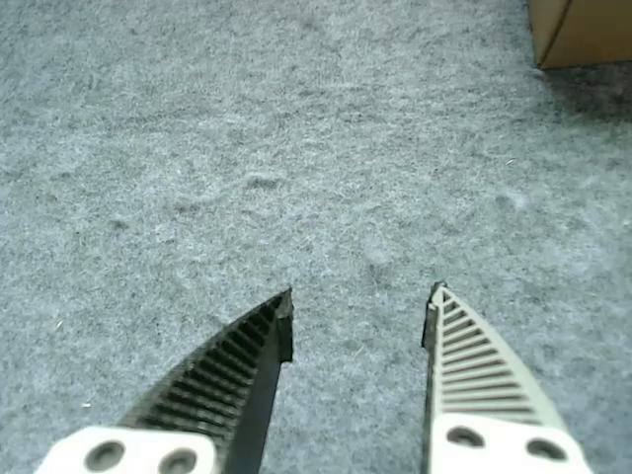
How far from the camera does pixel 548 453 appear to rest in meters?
0.07

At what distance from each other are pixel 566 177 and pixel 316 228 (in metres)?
0.09

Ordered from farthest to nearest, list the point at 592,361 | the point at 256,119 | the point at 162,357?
the point at 256,119
the point at 162,357
the point at 592,361

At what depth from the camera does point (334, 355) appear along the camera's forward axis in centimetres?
15.8

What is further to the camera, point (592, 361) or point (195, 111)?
point (195, 111)

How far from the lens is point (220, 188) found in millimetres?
187

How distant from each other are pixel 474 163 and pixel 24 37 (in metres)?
0.24

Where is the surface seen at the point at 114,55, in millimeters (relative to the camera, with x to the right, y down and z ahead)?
(-99, -89, 221)

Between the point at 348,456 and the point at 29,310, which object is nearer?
the point at 348,456

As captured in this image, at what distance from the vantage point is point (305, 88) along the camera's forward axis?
0.631 feet

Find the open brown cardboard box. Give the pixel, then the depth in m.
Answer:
(583, 30), 0.151 m

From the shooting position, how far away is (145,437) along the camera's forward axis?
0.07m

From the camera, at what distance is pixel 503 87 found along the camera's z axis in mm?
174

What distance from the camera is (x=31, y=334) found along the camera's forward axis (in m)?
0.19

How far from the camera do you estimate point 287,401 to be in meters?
0.16

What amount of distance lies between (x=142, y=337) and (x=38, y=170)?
0.330 ft

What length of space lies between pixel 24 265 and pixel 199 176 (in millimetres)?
88

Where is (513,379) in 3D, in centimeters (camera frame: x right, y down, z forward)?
(4.0, 2.9, 9.0)
